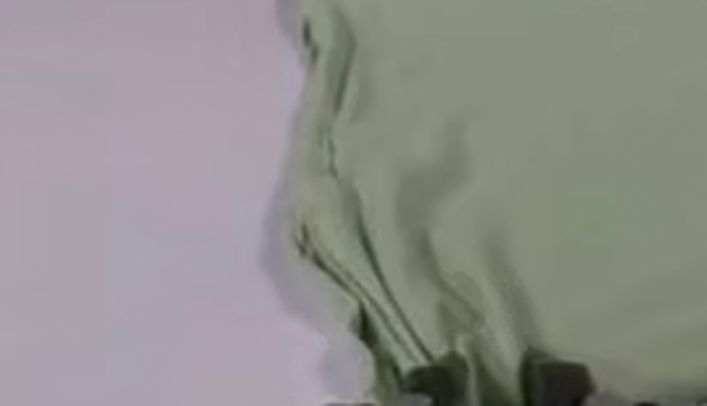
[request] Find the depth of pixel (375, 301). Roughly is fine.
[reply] 28 centimetres.
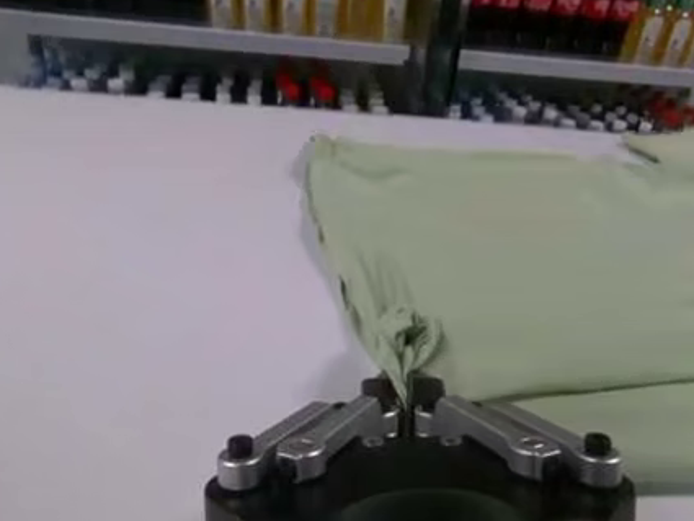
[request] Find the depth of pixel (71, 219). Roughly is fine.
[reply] 30 centimetres.
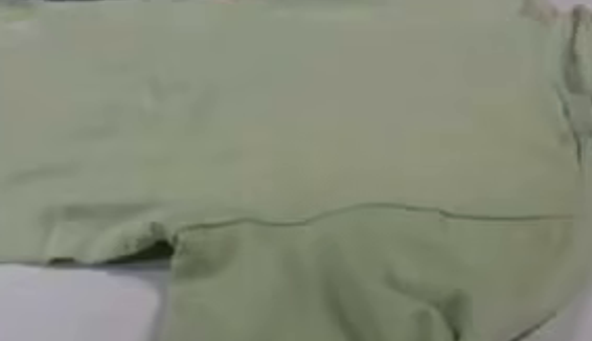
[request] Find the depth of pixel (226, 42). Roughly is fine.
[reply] 58 centimetres.
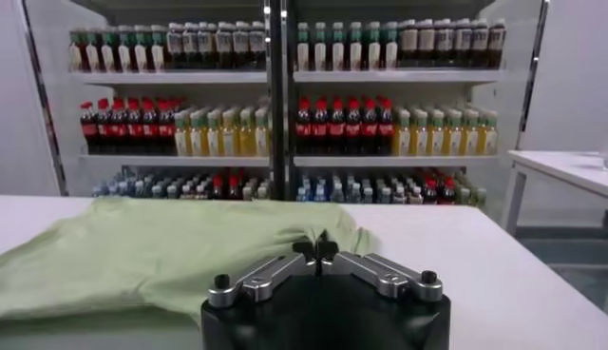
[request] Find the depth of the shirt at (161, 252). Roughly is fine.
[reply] 48 centimetres.
